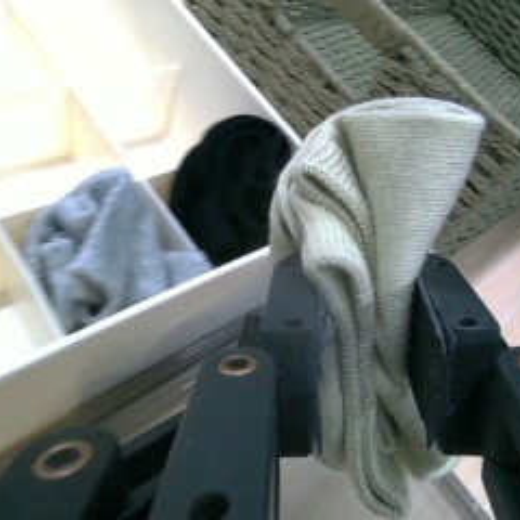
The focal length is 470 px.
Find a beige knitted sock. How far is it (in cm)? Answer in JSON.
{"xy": [375, 174], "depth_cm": 8.8}
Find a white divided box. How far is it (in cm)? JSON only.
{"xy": [24, 92], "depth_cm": 20.2}
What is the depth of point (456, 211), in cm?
23.8
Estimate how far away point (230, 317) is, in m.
0.220
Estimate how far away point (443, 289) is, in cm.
8.7
